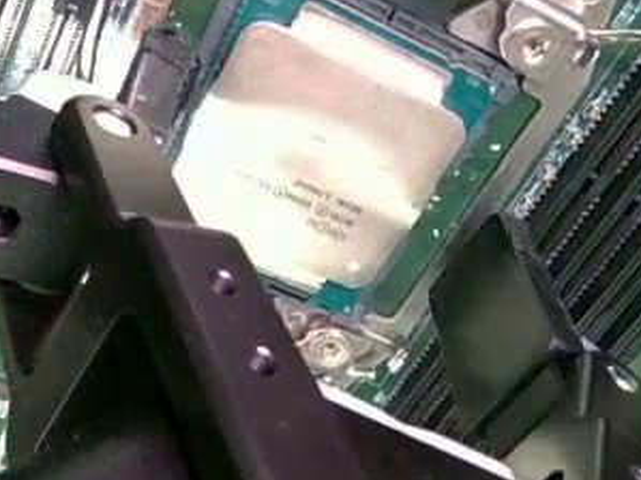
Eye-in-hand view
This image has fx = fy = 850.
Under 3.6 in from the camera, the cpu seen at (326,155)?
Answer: No
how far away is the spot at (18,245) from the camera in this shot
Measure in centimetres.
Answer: 10.3 cm, roughly.
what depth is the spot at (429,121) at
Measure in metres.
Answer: About 0.146 m from the camera.
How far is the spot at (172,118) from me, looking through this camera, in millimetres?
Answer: Looks like 146 mm.
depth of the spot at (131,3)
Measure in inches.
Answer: 5.4 in or so.
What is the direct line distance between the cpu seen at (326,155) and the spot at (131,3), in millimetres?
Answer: It's about 42 mm.
